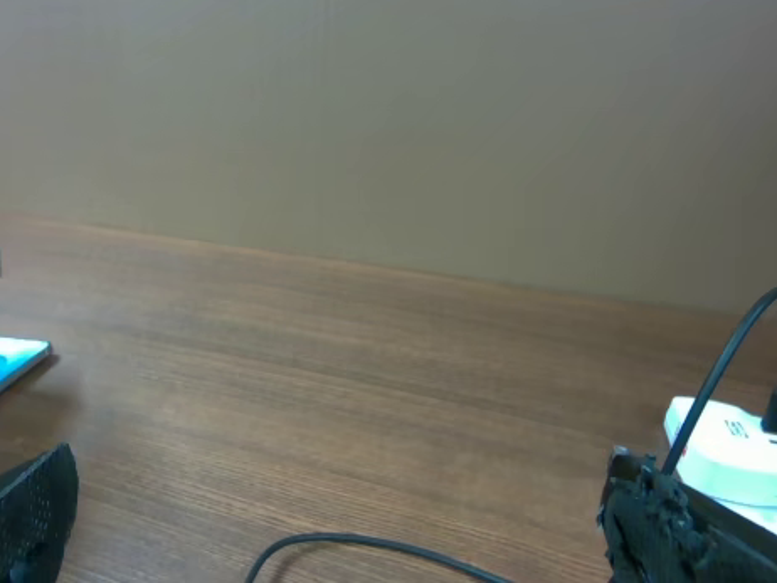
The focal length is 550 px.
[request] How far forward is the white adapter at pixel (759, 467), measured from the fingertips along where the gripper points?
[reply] Approximately 14.9 centimeters.
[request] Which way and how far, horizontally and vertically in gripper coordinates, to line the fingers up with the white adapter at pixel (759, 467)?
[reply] To center the white adapter at pixel (759, 467) on the tool axis, the gripper moves 22.1 centimeters right and 13.9 centimeters down.
